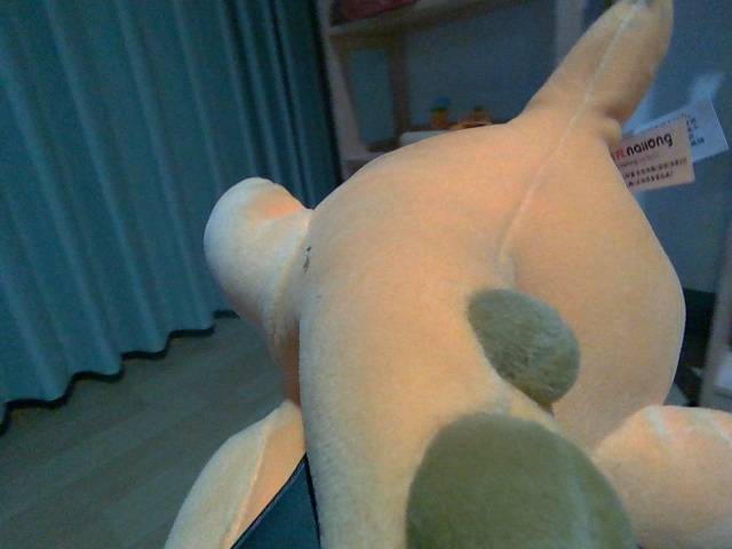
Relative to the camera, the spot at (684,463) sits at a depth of 4.2 inches.
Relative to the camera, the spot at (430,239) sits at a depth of 3.5 inches.
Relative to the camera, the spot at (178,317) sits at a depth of 55.5 inches.
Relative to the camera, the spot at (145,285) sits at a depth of 51.7 inches.
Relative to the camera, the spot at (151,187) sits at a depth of 50.0 inches.
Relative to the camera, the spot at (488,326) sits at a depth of 2.9 inches.
